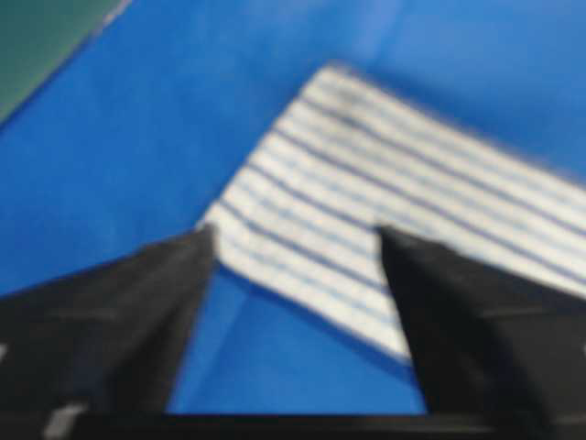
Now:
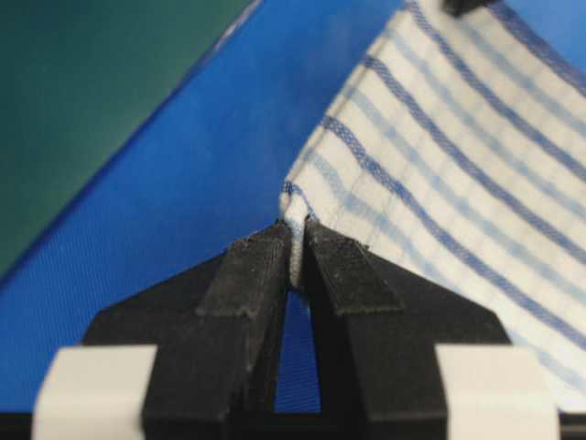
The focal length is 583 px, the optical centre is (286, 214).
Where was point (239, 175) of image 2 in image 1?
[111, 128]
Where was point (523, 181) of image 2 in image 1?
[324, 124]
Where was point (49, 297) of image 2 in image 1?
out of view
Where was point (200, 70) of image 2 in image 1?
[78, 49]
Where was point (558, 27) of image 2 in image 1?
[358, 17]
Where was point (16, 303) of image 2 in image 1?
out of view
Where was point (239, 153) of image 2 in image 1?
[111, 112]
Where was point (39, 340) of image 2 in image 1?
out of view
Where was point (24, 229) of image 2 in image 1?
out of view
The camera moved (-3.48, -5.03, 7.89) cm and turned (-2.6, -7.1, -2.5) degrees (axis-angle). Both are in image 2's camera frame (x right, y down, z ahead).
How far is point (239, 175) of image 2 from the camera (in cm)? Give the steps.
Match in image 1: (111, 128)
Lens distortion: small
With the camera's turn undone = (111, 128) rotated by (2.6, 7.1, 2.5) degrees = (191, 98)
Disparity in y = 98 - 175 = -77 px
Pixels from centre = 98 - 214 = -116 px
Depth = (focal length × move down - pixels from centre × move ahead) / disparity = (583 × (-5.03) - (-116) × 7.89) / (-77) = (-2932.49 - (-915.24)) / (-77) = -2017.25 / (-77) = 26.2 cm
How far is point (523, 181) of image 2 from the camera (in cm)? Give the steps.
Match in image 1: (324, 124)
Lens distortion: small
With the camera's turn undone = (324, 124) rotated by (2.6, 7.1, 2.5) degrees = (403, 98)
Disparity in x = 403 - 523 = -120 px
Pixels from centre = 403 - 286 = 117 px
Depth = (focal length × move right - pixels from centre × move ahead) / disparity = (583 × (-3.48) - 117 × 7.89) / (-120) = (-2028.84 - 923.13) / (-120) = -2951.97 / (-120) = 24.6 cm
